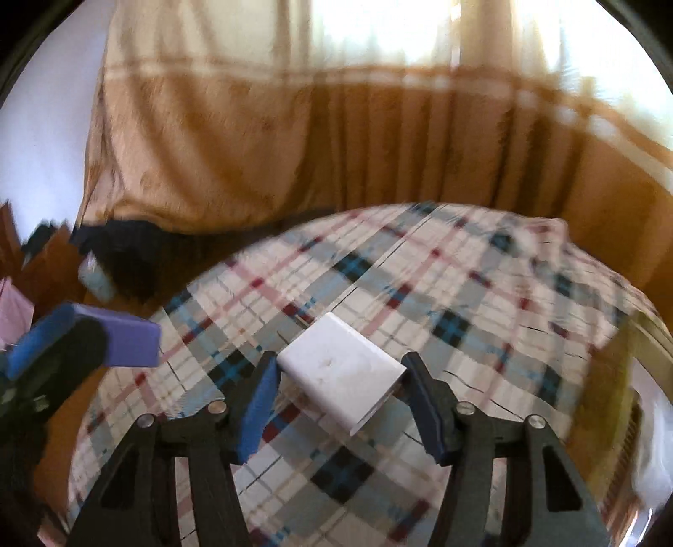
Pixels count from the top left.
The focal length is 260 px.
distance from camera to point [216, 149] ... 29 inches
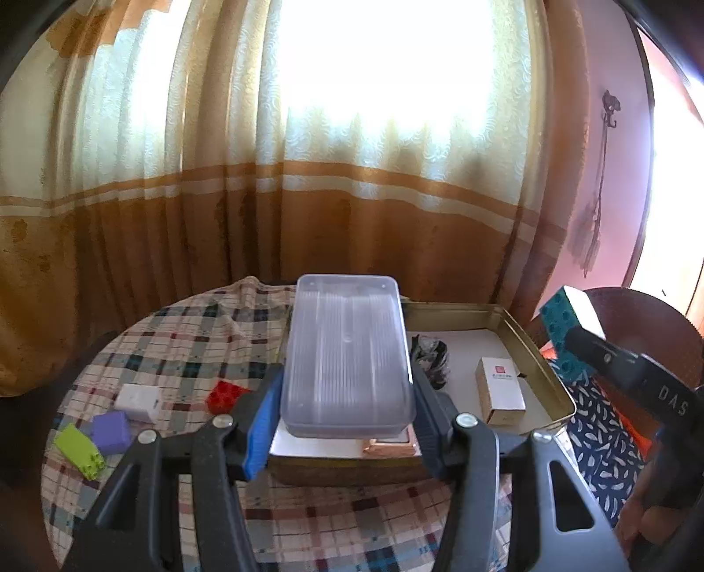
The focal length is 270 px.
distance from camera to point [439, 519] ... 6 inches
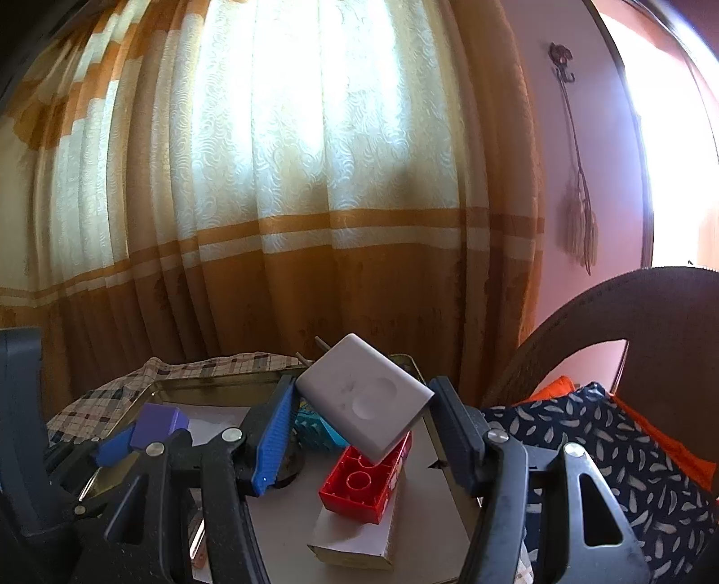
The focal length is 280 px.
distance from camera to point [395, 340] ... 21 inches
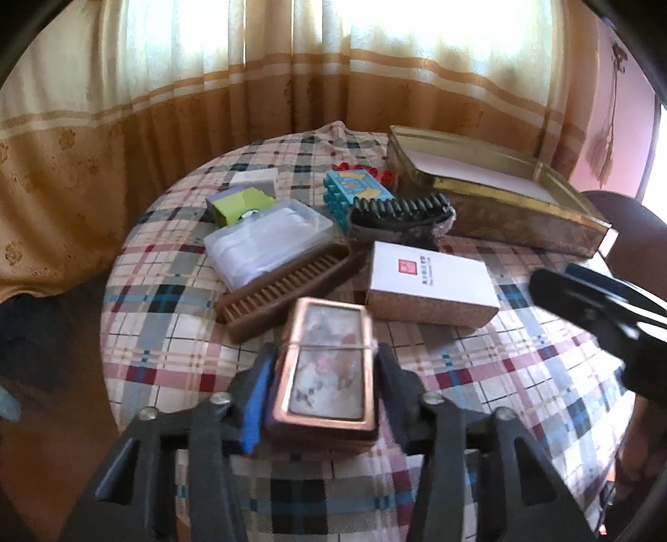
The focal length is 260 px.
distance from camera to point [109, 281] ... 6 inches
